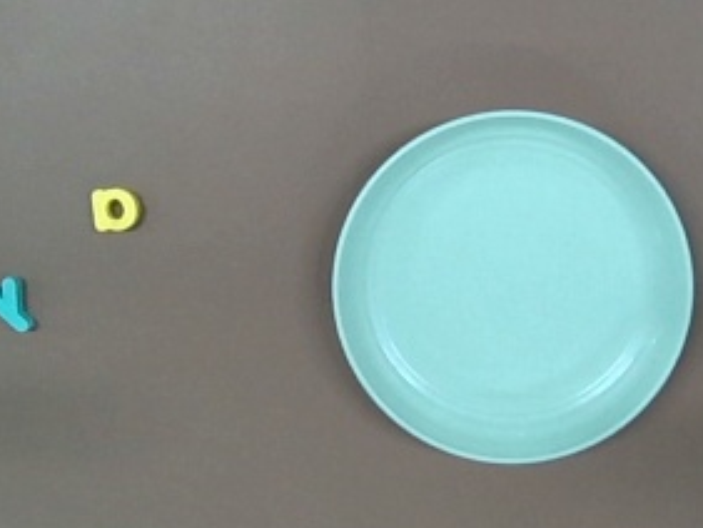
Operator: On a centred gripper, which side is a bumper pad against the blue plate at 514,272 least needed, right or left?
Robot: Left
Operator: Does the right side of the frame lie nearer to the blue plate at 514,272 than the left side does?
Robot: Yes
